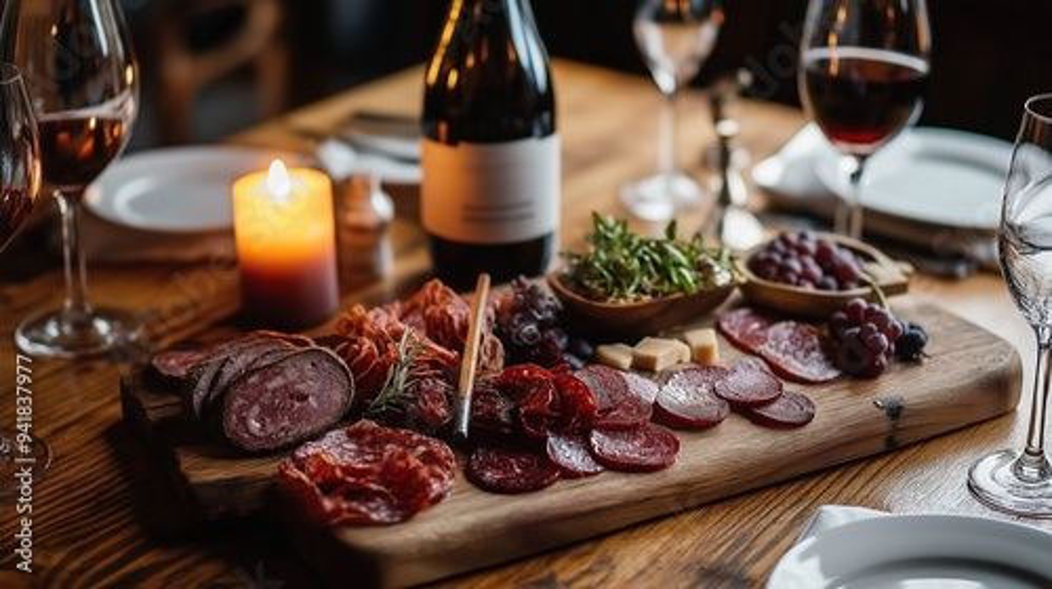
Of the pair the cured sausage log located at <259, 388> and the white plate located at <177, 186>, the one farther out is the white plate.
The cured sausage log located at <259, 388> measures 0.2 ft across.
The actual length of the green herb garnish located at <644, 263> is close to 0.4 ft.
